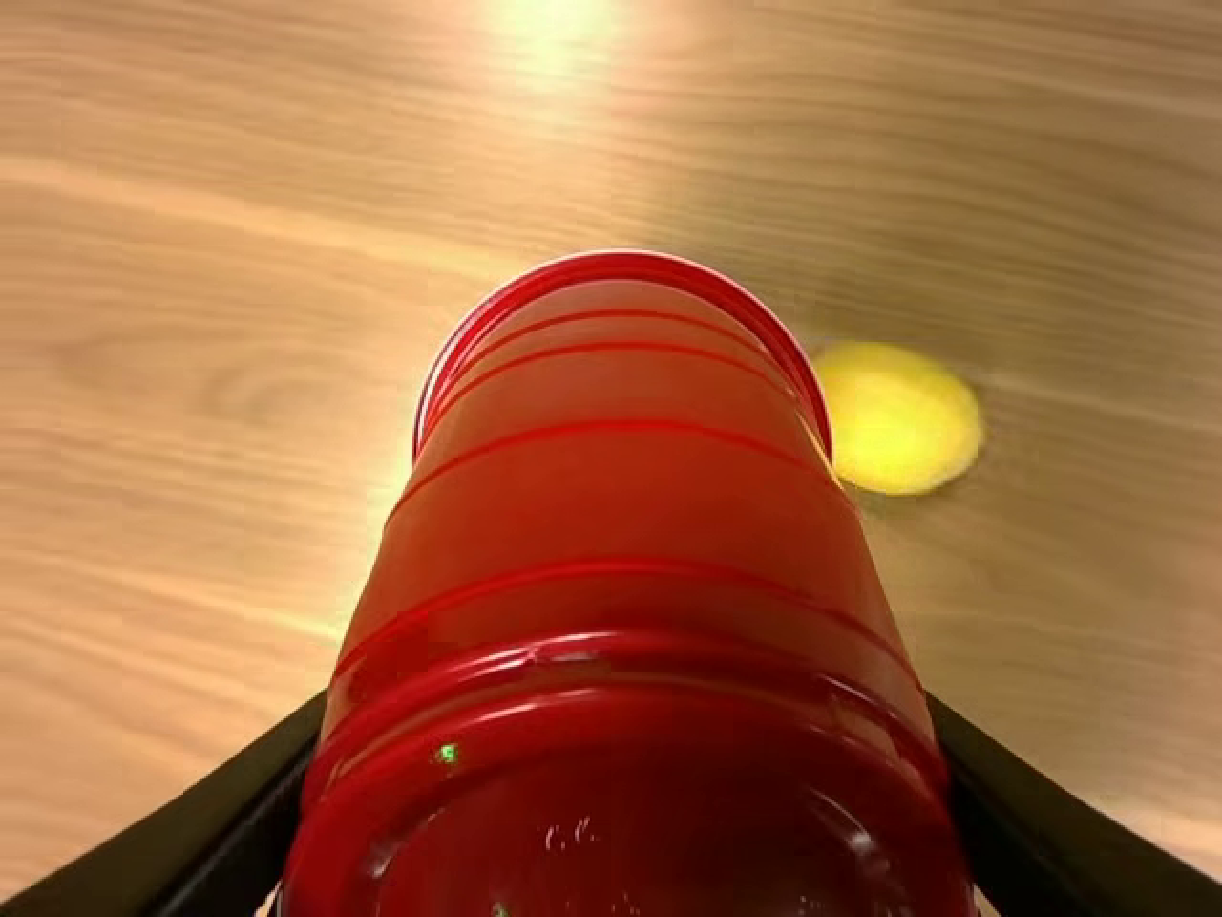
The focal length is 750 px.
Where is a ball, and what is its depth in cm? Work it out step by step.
Pixel: (898, 419)
Edges: (888, 345), (920, 494)
Apparent size = √((920 − 888)² + (494 − 345)²) = 152 px
True size ≈ 5.4 cm
Distance = focal length × true size ÷ apparent size = 750 × 5.4 ÷ 152 = 26.6 cm
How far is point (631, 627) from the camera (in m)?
0.064
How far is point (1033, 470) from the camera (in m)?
0.286
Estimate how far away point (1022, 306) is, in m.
0.276
